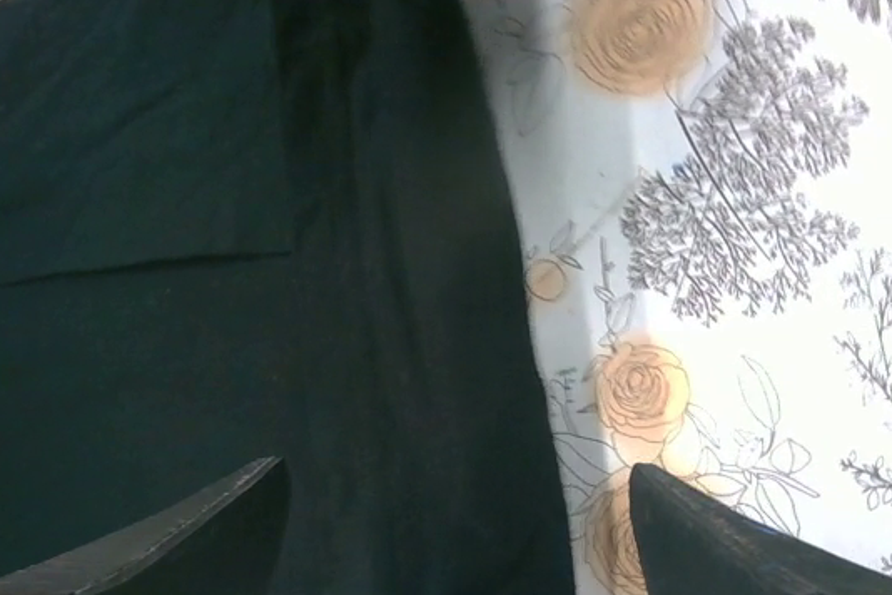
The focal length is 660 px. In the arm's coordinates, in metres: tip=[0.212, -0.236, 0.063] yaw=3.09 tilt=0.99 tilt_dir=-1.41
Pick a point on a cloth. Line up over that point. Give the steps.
Cloth: pixel (229, 231)
Going straight down, the gripper lands at: (498, 471)
Error right in the picture ≈ -0.094 m
Error up in the picture ≈ 0.078 m
Picture right, in the arm's axes = (cos(yaw), sin(yaw)) = (cos(3.09), sin(3.09)) = (-0.999, 0.052)
Picture up, in the arm's axes = (-sin(yaw), cos(yaw)) = (-0.052, -0.999)
Move = error right × picture right + error up × picture up = -0.094 × (-0.999, 0.052) + 0.078 × (-0.052, -0.999) = (0.090, -0.083) m
Target = tip + move = (0.212, -0.236) + (0.090, -0.083) = (0.302, -0.319) m
Distance to move = √(0.090² + (-0.083)²) = 0.122 m
Lined up already (within 0.02 m)? 0.122 ≥ 0.02, so no
